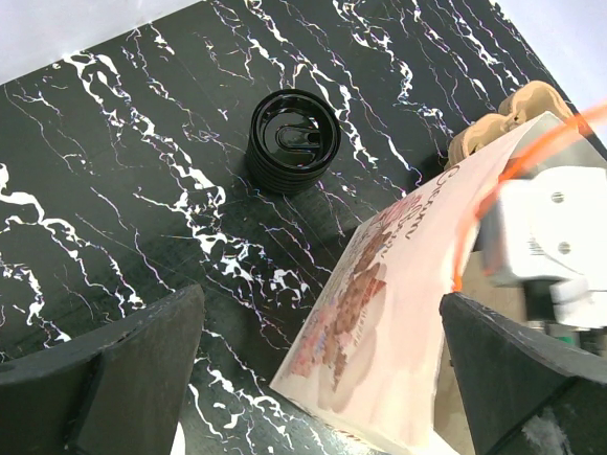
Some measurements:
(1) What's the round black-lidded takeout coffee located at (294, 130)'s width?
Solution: Roughly 8.7 cm.
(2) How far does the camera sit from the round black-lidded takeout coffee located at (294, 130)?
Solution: It's roughly 41.8 cm from the lens.
